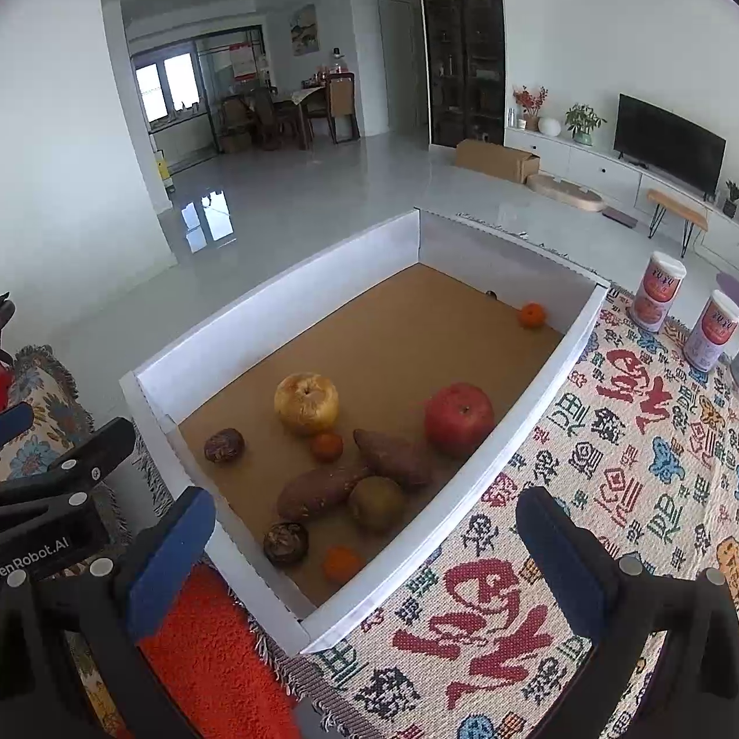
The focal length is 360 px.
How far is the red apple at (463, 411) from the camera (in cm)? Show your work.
True size: about 6.7 cm
Endpoints: (433, 445), (483, 391)
Apparent size = sqrt((483 - 433)^2 + (445 - 391)^2) = 74 px
Depth = focal length * true size / apparent size = 360 * 6.7 / 74 = 32.6 cm
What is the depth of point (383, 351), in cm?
43.2
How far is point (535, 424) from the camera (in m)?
0.346
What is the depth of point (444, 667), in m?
0.212
